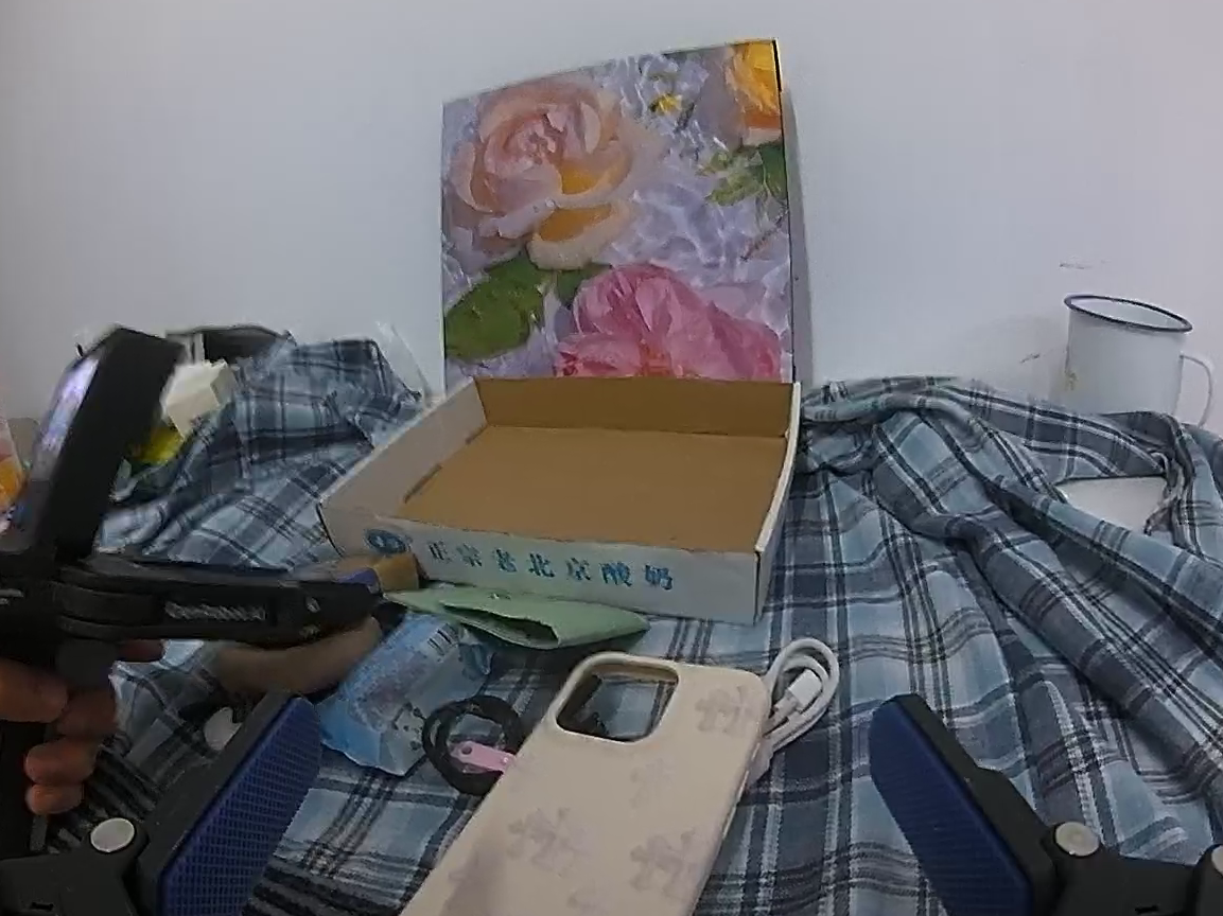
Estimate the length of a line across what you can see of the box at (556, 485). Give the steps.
Real size ≈ 25.1 cm
Opposite edges: (354, 469), (782, 503)
Apparent size = √((782 − 354)² + (503 − 469)²) = 429 px
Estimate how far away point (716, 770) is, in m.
0.177
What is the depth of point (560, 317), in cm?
50.2
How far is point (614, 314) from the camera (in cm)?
48.3
